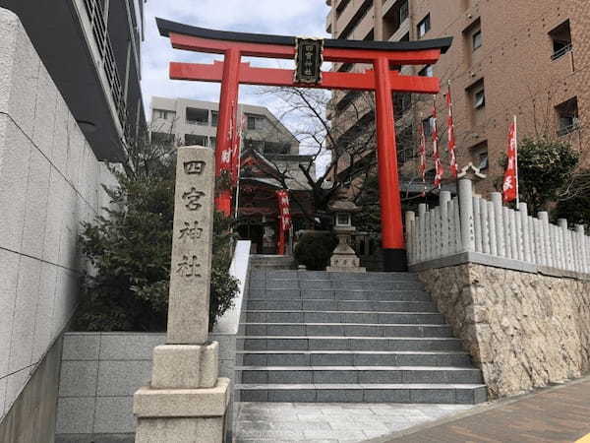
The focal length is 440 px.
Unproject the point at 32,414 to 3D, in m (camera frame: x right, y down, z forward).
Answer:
(-2.38, 1.76, 3.99)

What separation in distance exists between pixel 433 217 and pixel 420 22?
63.0ft

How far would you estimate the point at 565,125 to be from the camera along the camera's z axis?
15.0 meters

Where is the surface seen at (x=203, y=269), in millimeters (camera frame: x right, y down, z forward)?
(-875, 454, 4176)

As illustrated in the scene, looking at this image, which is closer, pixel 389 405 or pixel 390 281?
pixel 389 405

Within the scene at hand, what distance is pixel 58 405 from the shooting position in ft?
16.1

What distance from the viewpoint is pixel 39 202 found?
398 cm

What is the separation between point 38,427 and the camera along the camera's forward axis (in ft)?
13.7

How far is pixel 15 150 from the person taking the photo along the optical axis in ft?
11.0

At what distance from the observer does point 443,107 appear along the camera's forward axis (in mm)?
19312

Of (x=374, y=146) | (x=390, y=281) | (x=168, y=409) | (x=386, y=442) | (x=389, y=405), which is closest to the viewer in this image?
(x=168, y=409)

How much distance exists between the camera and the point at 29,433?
3.91 meters

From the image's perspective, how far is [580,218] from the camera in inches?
476

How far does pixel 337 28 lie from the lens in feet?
113

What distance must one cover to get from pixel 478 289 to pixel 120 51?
13428mm

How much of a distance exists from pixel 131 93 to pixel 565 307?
16.1 m

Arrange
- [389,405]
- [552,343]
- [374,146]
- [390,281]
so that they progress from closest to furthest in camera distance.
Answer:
[389,405] < [552,343] < [390,281] < [374,146]

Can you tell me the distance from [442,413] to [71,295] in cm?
488

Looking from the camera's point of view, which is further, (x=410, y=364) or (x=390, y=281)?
(x=390, y=281)

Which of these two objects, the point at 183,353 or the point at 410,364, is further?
the point at 410,364

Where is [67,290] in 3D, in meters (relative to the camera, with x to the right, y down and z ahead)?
(-2.65, 0.81, 5.11)

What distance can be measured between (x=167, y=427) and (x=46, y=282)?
6.16 ft

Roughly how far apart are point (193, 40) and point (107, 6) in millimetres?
2187
